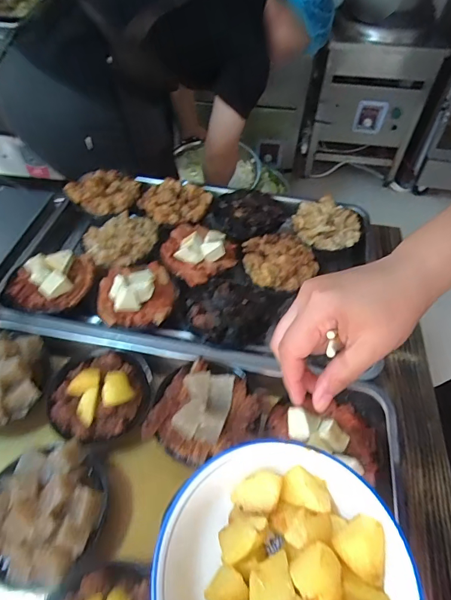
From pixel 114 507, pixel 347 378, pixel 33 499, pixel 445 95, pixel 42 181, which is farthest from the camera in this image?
pixel 445 95

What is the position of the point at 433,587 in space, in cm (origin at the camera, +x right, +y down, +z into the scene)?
(22.6, 31.4, 43.1)

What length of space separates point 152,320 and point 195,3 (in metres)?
0.765

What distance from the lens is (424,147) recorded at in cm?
201.5

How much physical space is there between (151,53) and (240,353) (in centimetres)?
70.7

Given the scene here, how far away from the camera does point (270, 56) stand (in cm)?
108.9

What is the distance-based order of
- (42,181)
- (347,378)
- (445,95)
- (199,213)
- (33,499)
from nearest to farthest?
(347,378) → (33,499) → (199,213) → (42,181) → (445,95)

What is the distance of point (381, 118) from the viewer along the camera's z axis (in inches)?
77.07

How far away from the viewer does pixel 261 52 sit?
107.4cm

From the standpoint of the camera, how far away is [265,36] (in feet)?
3.552

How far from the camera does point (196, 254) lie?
638 mm

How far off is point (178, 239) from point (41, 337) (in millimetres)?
278

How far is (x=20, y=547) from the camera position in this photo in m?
0.381

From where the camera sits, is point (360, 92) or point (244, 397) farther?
point (360, 92)

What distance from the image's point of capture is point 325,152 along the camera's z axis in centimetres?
212.3

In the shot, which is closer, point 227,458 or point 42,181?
point 227,458

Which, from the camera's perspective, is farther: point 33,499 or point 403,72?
point 403,72

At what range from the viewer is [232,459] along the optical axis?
28.2cm

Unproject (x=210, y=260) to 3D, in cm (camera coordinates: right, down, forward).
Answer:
(-2.6, -6.6, 63.6)

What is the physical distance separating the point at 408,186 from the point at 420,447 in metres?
2.046

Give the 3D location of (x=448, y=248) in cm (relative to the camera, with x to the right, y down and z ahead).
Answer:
(16.2, -3.8, 28.0)

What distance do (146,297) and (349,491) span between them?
1.269 ft

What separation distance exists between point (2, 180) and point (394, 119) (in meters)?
1.871
